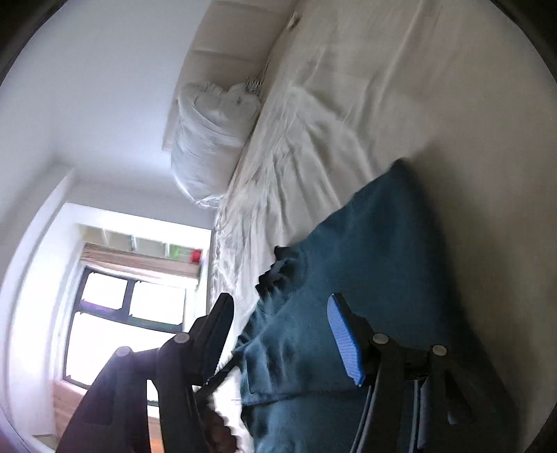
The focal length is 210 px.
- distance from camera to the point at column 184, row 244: 90.8 in
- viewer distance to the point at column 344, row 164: 9.5 in
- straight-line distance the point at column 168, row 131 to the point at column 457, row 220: 82.3 in
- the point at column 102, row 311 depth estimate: 75.9 in
